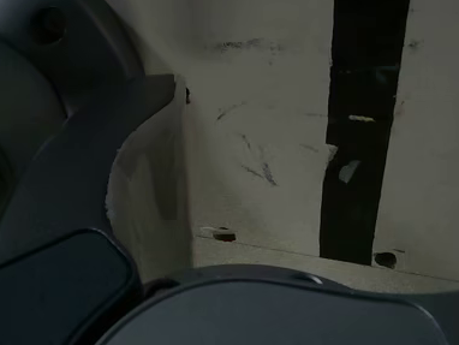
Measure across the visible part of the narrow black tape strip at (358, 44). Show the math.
Physical size ≈ 2.0 cm
Opposite edges: (332, 41), (401, 50)
Apparent size = √((401 − 332)² + (50 − 41)²) = 70 px
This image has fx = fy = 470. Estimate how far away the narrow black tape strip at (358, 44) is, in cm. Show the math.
Depth = focal length × physical size / apparent size = 470 × 2.0 / 70 = 13.4 cm
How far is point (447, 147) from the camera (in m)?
0.15
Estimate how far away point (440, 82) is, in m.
0.14
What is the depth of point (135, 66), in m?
0.17
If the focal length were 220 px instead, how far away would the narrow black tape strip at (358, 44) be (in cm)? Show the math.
Depth = focal length × physical size / apparent size = 220 × 2.0 / 70 = 6.3 cm
